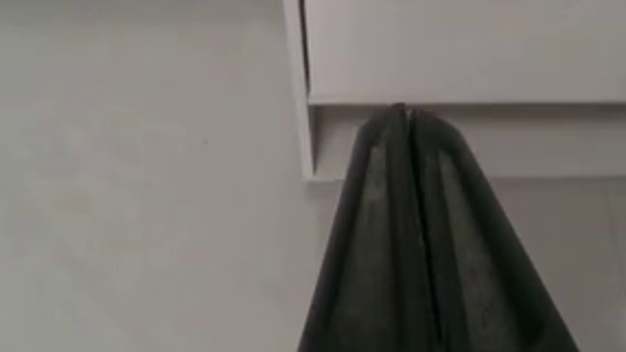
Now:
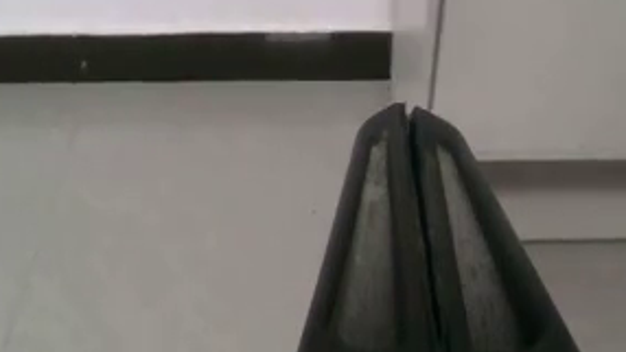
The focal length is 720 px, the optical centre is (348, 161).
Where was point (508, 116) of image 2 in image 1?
[401, 60]
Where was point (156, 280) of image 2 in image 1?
[19, 227]
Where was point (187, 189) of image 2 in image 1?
[60, 114]
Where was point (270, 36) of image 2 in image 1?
out of view
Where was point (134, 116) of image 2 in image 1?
[3, 24]
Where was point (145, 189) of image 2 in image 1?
[12, 114]
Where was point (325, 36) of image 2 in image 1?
out of view
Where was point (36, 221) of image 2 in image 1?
out of view
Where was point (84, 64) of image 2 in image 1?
out of view
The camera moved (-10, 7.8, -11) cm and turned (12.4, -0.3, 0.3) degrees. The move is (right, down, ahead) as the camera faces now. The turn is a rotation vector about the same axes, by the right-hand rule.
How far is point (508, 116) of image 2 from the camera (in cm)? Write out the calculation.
In image 1: (401, 60)
Lens distortion: small
Corrected for the turn = (401, 60) rotated by (-12.4, 0.3, -0.3) degrees = (404, 216)
Disparity in x = 404 - 508 = -104 px
Pixels from centre = 404 - 348 = 56 px
Depth = (focal length * move right - pixels from centre * move ahead) / disparity = (720 * (-10) - 56 * (-11)) / (-104) = (-7200 - (-616)) / (-104) = -6584 / (-104) = 63.3 cm
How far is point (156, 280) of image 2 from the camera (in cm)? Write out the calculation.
In image 1: (19, 227)
Lens distortion: small
Corrected for the turn = (19, 227) rotated by (-12.4, 0.3, -0.3) degrees = (10, 391)
Disparity in x = 10 - 156 = -146 px
Pixels from centre = 10 - 348 = -338 px
Depth = (focal length * move right - pixels from centre * move ahead) / disparity = (720 * (-10) - (-338) * (-11)) / (-146) = (-7200 - 3718) / (-146) = -10918 / (-146) = 74.8 cm
